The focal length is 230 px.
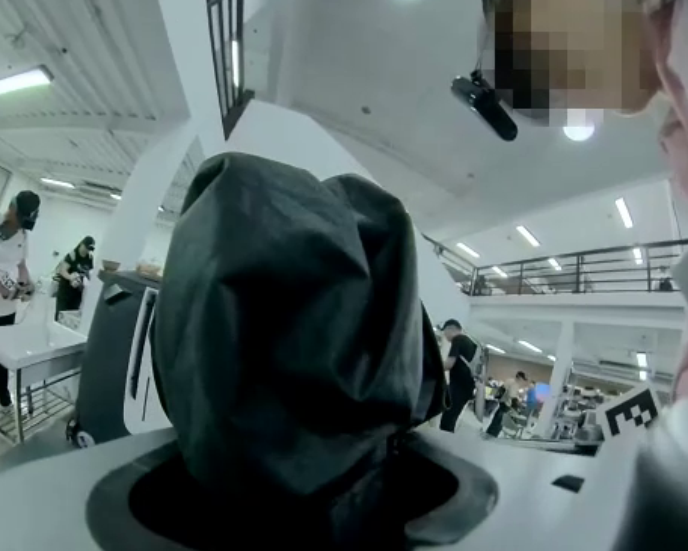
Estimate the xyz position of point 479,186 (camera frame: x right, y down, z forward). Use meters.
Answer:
(3.579, -2.377, 5.734)

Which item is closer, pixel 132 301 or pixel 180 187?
pixel 132 301

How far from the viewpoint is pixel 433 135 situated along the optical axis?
4.871m

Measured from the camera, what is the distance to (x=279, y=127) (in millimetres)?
2595

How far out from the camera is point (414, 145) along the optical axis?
5.344 metres

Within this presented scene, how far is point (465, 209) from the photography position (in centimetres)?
664.3

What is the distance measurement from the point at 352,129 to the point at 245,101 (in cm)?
343.0

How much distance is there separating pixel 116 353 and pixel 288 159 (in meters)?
2.594

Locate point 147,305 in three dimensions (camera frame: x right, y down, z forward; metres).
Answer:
(-0.878, 0.111, 0.782)

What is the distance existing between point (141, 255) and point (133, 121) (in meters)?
1.613

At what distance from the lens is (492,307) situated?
15.780ft

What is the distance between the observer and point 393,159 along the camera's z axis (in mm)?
5999

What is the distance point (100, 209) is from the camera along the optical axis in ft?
10.196

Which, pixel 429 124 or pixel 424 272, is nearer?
pixel 424 272

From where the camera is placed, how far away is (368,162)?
6.360m

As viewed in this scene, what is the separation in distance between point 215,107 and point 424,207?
6.729 metres

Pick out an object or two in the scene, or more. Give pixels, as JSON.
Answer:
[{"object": "umbrella", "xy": [296, 320]}]

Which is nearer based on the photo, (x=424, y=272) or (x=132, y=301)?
(x=132, y=301)
